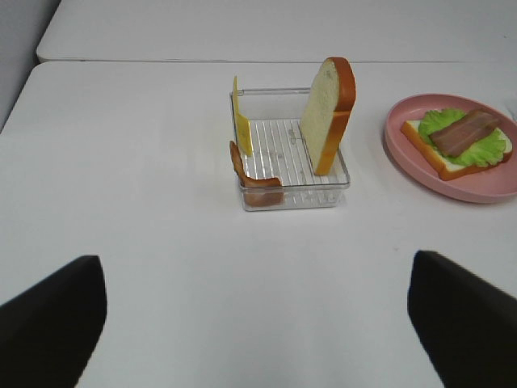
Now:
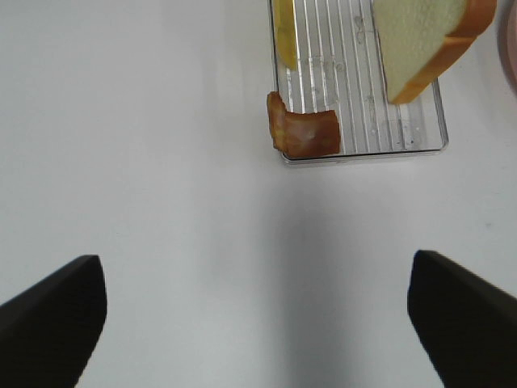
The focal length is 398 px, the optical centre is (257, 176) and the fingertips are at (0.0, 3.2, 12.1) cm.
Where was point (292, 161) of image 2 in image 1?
[250, 208]
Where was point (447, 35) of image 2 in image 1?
[334, 111]
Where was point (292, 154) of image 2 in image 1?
[250, 203]
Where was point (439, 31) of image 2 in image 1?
[330, 111]
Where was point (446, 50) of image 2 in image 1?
[336, 121]
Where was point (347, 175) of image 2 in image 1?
[289, 217]
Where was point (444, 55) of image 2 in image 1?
[336, 125]
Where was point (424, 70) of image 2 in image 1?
[328, 139]
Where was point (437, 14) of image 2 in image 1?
[328, 104]
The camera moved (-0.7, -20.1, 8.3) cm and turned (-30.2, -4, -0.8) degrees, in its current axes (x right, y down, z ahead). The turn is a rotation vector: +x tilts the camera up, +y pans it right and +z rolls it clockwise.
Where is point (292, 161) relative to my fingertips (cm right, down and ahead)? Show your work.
Match in image 1: (250, 208)
Lens distortion: small
Corrected for the turn = (250, 208) rotated by (30.2, 4, 0.8) degrees = (280, -15)
Shift in y = -15 - 161 = -176 px
Pixels from centre = -15 - 176 = -191 px
Depth = (focal length * move down - pixels from centre * move ahead) / shift = (398 * (-20.1) - (-191) * 8.3) / (-176) = (-7999.8 - (-1585.3)) / (-176) = -6414.5 / (-176) = 36.4 cm
Right of the camera = (x - centre x) * depth / focal length = (292 - 257) * 36.4 / 398 = 3.2 cm
Down from the camera = (y - centre y) * depth / focal length = (161 - 176) * 36.4 / 398 = -1.4 cm
Offset = (right, down, depth) - fingertips = (3.2, -1.4, 36.4) - (0.0, 3.2, 12.1) = (3.2, -4.6, 24.3) cm
Between the fingers? no
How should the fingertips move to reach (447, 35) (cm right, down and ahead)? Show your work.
Match in image 1: (334, 111)
Lens distortion: small
Corrected for the turn = (334, 111) rotated by (30.2, 4, 0.8) degrees = (393, -154)
Shift in y = -154 - 35 = -189 px
Pixels from centre = -154 - 176 = -330 px
Depth = (focal length * move down - pixels from centre * move ahead) / shift = (398 * (-20.1) - (-330) * 8.3) / (-189) = (-7999.8 - (-2739)) / (-189) = -5260.8 / (-189) = 27.8 cm
Right of the camera ≈ 13.2 cm
Down from the camera ≈ -9.7 cm
Offset = (right, down, depth) - fingertips = (13.2, -9.7, 27.8) - (0.0, 3.2, 12.1) = (13.2, -12.9, 15.7) cm
Between the fingers? no
